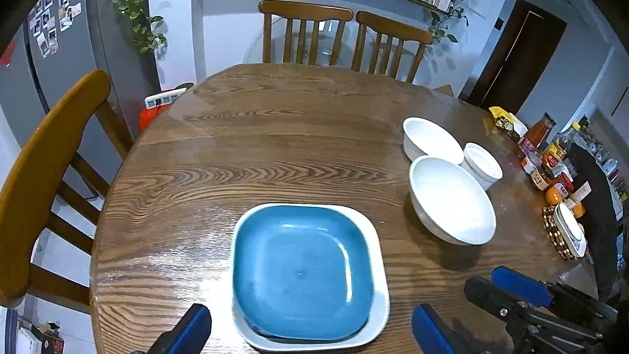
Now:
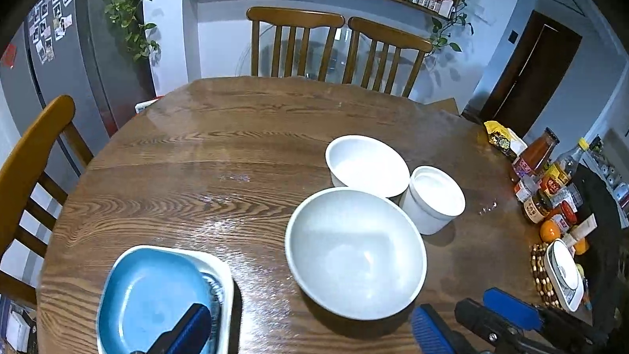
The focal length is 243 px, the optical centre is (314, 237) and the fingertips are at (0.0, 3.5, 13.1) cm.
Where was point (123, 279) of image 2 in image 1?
[250, 239]
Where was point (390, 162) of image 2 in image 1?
[446, 139]
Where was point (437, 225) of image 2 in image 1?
[487, 186]
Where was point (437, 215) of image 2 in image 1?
[488, 179]
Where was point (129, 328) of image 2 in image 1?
[264, 288]
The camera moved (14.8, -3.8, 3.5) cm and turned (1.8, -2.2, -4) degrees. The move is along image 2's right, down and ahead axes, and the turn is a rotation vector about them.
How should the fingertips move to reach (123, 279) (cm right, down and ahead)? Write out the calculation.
Match in image 1: (250, 239)
Lens distortion: too large to triangulate
Estimated depth ≈ 19.6 cm
Right of the camera ≈ -20.3 cm
Down from the camera ≈ 4.4 cm
From the fingertips = (right, down, depth) - fingertips = (-20.3, 4.4, 19.6) - (0.0, 3.5, 13.1) = (-20.3, 0.9, 6.5) cm
Would closing now pinch that exact spot? no
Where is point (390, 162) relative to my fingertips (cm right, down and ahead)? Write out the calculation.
Match in image 1: (446, 139)
Lens distortion: too large to triangulate
Estimated depth ≈ 32.5 cm
Right of the camera ≈ 10.8 cm
Down from the camera ≈ -10.6 cm
From the fingertips = (right, down, depth) - fingertips = (10.8, -10.6, 32.5) - (0.0, 3.5, 13.1) = (10.8, -14.1, 19.4) cm
Would closing now pinch that exact spot? no
